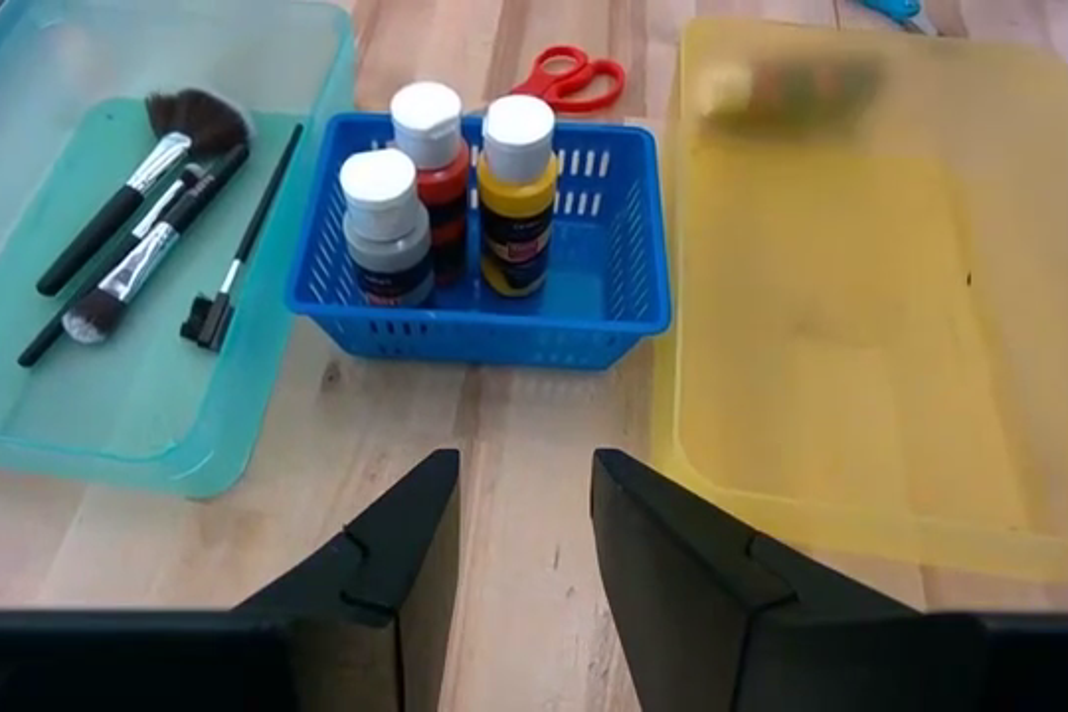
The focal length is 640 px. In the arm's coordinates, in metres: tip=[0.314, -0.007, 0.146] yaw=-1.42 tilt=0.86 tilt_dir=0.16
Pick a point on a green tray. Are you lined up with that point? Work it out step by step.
Green tray: pixel (72, 376)
Spot straight below the gripper: (500, 612)
Gap right in the image ~ -0.202 m
Gap up in the image ~ 0.103 m
Image right, in the arm's axes = (cos(yaw), sin(yaw)) = (cos(-1.42), sin(-1.42)) = (0.150, -0.989)
Image up, in the arm's axes = (-sin(yaw), cos(yaw)) = (0.989, 0.150)
Move = gap right * image right + gap up * image up = -0.202 * (0.150, -0.989) + 0.103 * (0.989, 0.150) = (0.072, 0.215) m
Target = tip + move = (0.314, -0.007) + (0.072, 0.215) = (0.386, 0.208) m
Distance to move = sqrt(0.072**2 + 0.215**2) = 0.227 m
Lined up (within 0.02 m)? 0.227 >= 0.02, so no
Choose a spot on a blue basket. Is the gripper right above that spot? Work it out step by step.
Blue basket: pixel (594, 262)
Spot straight below the gripper: (500, 612)
Gap right in the image ~ 0.051 m
Gap up in the image ~ 0.170 m
Image right, in the arm's axes = (cos(yaw), sin(yaw)) = (cos(-1.42), sin(-1.42)) = (0.150, -0.989)
Image up, in the arm's axes = (-sin(yaw), cos(yaw)) = (0.989, 0.150)
Move = gap right * image right + gap up * image up = 0.051 * (0.150, -0.989) + 0.170 * (0.989, 0.150) = (0.176, -0.025) m
Target = tip + move = (0.314, -0.007) + (0.176, -0.025) = (0.490, -0.032) m
Distance to move = sqrt(0.176**2 + (-0.025)**2) = 0.178 m
Lined up (within 0.02 m)? 0.178 >= 0.02, so no
